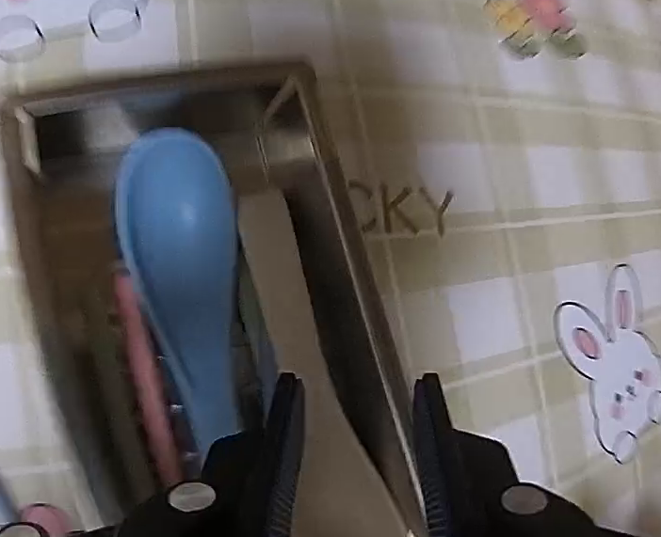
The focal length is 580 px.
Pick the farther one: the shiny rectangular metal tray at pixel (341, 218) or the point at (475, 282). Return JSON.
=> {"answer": "point at (475, 282)"}
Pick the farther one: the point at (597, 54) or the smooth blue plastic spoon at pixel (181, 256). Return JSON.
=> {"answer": "point at (597, 54)"}
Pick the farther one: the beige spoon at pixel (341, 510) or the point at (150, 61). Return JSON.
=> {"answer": "point at (150, 61)"}
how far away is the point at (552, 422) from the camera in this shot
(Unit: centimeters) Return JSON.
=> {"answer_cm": 24.1}
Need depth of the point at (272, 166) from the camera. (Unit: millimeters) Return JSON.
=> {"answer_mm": 193}
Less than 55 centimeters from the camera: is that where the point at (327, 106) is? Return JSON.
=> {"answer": true}
